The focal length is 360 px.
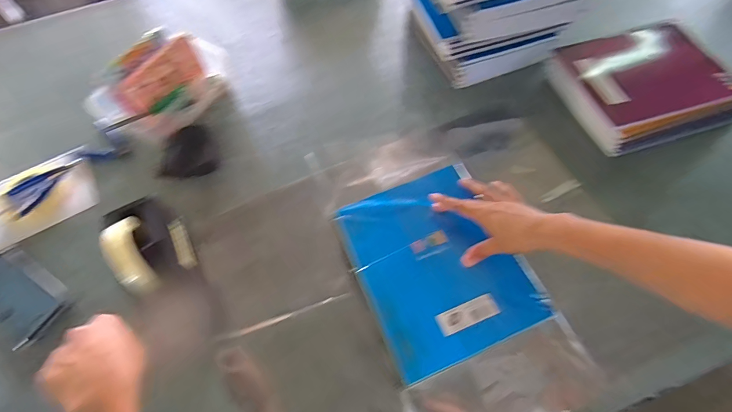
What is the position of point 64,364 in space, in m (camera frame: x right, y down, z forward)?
(-0.256, 0.134, 0.307)

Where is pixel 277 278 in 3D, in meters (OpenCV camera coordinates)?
(-0.145, 0.119, 0.594)

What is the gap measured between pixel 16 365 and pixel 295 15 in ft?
2.728

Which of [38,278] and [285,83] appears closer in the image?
[38,278]

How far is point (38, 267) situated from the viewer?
571 millimetres

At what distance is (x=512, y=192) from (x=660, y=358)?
28.3 centimetres

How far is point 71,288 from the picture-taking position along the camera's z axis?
0.564m

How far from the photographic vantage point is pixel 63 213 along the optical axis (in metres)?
0.617

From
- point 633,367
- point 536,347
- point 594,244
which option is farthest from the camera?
point 633,367

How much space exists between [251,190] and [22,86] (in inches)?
30.13

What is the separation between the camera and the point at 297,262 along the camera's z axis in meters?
0.605

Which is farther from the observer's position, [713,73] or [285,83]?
[285,83]

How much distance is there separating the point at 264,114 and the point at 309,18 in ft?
0.928

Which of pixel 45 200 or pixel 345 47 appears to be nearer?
pixel 45 200

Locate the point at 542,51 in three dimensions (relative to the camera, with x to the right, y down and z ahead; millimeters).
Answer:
(334, -293, 689)

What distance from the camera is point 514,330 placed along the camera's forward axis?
0.444 m

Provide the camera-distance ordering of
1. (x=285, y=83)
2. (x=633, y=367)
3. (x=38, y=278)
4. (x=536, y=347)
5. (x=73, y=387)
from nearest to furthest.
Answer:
(x=73, y=387) < (x=536, y=347) < (x=633, y=367) < (x=38, y=278) < (x=285, y=83)

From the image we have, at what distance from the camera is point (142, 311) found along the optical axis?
494 millimetres

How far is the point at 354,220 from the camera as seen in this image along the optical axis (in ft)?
1.694

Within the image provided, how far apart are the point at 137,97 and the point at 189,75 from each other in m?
0.103

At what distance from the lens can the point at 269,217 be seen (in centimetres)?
61.5

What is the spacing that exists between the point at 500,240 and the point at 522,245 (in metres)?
0.025

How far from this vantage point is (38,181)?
65.5 cm
